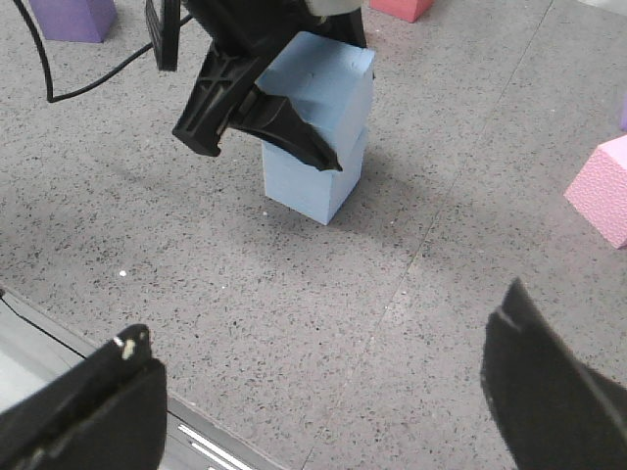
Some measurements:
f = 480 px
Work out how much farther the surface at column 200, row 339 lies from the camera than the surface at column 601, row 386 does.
How much farther the surface at column 200, row 339 is than the surface at column 601, row 386 from the camera: 9.6 inches.

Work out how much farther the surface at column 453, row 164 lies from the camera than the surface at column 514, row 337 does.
How much farther the surface at column 453, row 164 is than the surface at column 514, row 337 from the camera: 13.0 inches.

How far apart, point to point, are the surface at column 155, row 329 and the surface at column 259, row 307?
A string stretched from the surface at column 155, row 329 to the surface at column 259, row 307 would measure 2.8 inches.

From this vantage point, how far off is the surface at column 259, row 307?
The surface at column 259, row 307 lies at roughly 13.3 inches from the camera.

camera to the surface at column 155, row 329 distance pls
From the look of it, the surface at column 155, row 329 is 12.8 inches from the camera.

